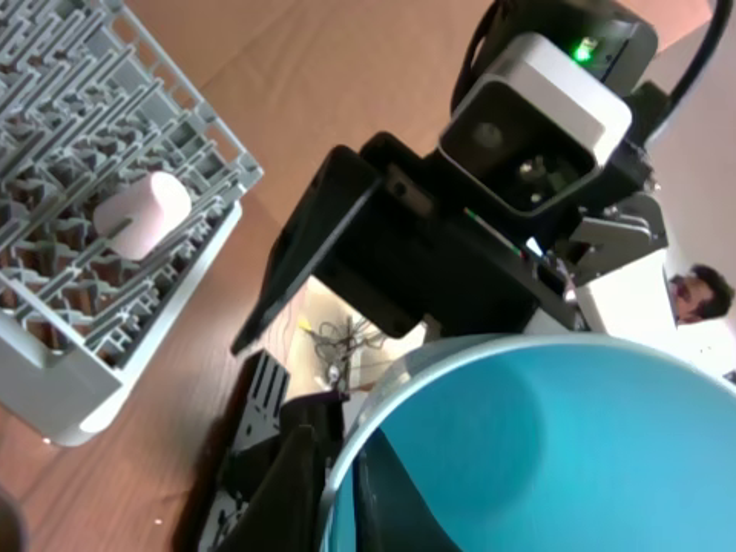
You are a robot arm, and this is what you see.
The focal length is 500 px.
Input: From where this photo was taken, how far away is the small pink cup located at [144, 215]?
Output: 20.1 inches
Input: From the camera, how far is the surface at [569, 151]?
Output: 5.8 inches
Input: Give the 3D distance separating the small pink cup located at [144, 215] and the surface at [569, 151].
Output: 18.4 inches
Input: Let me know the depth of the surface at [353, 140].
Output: 35.5 inches
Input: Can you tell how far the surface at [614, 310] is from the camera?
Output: 15.6 inches
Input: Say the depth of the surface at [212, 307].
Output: 26.5 inches
